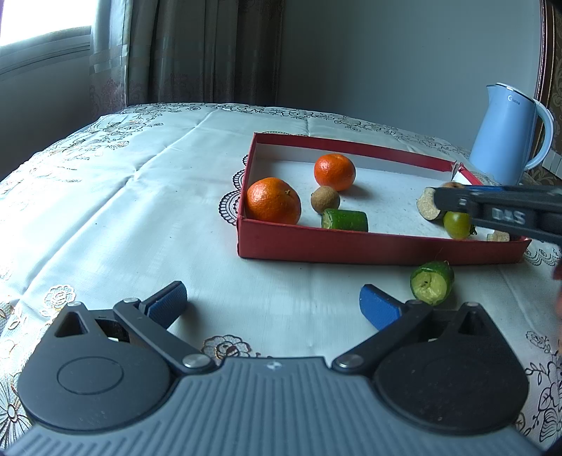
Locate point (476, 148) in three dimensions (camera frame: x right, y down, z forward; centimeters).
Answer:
(48.8, -17.9, 47.5)

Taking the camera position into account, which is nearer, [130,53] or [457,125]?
[130,53]

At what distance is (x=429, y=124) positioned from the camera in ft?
3.297

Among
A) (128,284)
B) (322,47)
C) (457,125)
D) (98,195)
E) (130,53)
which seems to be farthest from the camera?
(322,47)

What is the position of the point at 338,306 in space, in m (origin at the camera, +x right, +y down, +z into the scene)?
(0.040, 0.053, 0.157)

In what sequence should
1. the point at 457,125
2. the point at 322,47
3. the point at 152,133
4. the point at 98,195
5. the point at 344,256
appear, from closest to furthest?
the point at 344,256 → the point at 98,195 → the point at 152,133 → the point at 457,125 → the point at 322,47

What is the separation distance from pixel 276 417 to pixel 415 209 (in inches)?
11.01

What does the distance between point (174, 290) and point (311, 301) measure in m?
0.083

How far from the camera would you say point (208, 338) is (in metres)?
0.130

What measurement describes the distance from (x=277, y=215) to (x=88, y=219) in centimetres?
17.6

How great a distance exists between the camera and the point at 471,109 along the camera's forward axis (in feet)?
2.834

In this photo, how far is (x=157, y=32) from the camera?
0.566 metres

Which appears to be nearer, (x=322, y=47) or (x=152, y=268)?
(x=152, y=268)

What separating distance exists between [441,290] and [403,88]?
116.8cm

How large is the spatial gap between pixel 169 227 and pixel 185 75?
75.7 cm

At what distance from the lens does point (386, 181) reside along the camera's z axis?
0.312 meters

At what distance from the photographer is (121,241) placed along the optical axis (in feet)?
0.598

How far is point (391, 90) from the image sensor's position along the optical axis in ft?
3.325

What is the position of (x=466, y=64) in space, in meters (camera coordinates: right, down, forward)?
(0.866, -0.717, 0.778)

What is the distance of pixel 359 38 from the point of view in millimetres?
948

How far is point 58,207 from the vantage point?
20.6 centimetres

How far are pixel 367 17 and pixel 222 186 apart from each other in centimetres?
120.1
